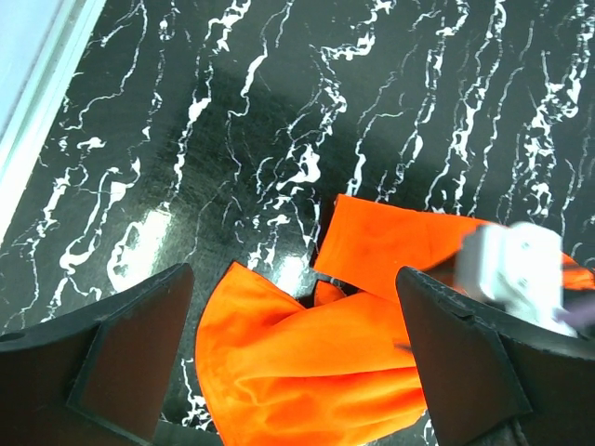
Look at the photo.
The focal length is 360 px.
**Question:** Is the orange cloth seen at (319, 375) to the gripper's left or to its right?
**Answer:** right

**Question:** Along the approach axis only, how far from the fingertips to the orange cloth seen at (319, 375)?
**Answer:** ~4 centimetres

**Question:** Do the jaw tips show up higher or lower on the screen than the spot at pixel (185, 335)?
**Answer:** higher

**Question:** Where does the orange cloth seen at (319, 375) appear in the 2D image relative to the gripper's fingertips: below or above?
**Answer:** below

